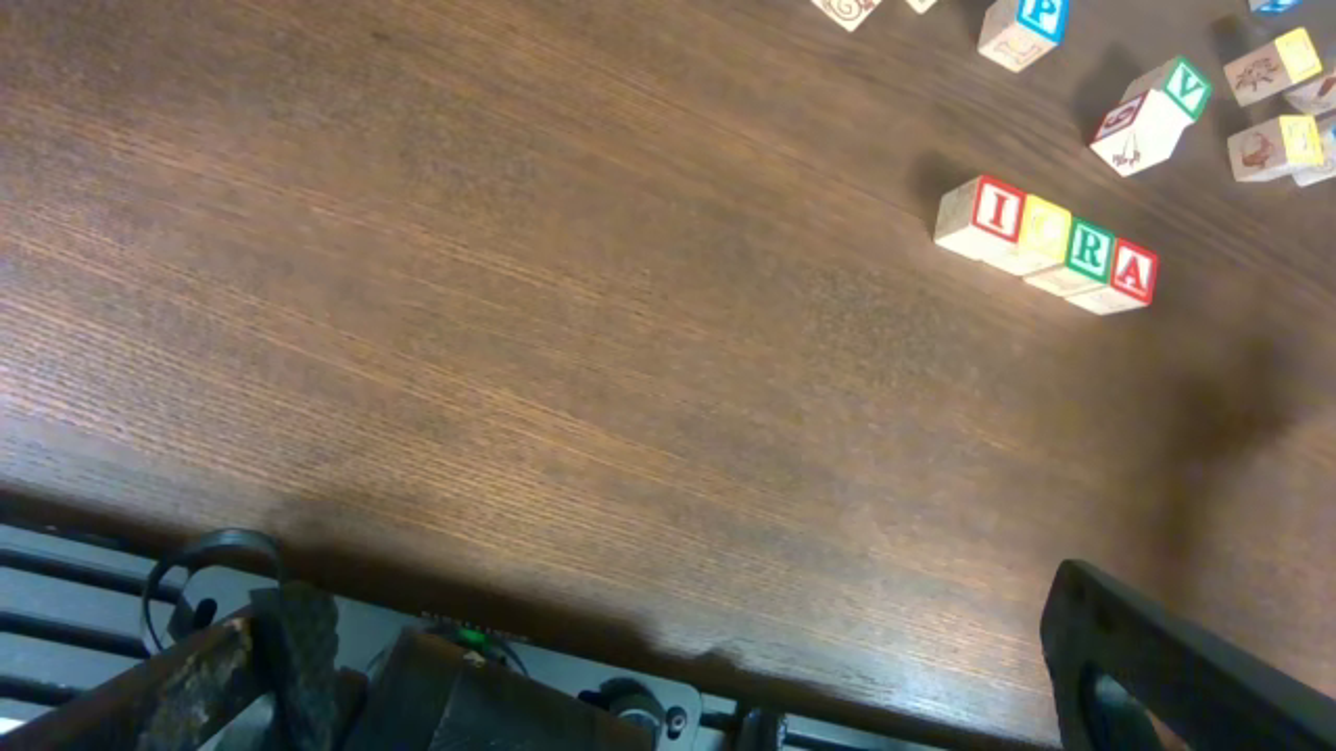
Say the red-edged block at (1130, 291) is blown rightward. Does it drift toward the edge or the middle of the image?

the edge

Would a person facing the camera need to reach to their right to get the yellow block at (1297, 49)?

no

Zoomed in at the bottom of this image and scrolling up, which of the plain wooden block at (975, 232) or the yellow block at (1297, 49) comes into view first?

the plain wooden block

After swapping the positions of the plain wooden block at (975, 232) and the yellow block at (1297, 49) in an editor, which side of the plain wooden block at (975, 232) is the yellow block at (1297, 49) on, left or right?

left

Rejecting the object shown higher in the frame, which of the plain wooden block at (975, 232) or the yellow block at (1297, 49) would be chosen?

the plain wooden block

